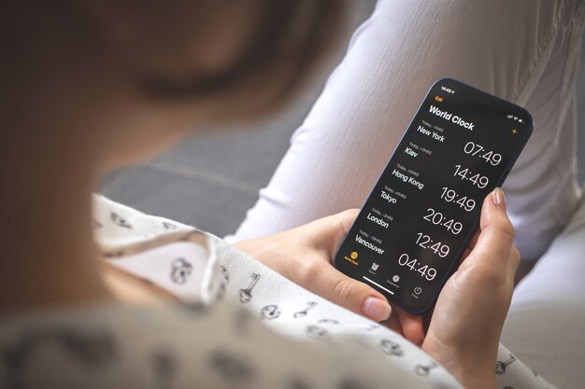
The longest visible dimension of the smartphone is 5.2 in.
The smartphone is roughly 2.5 in across.
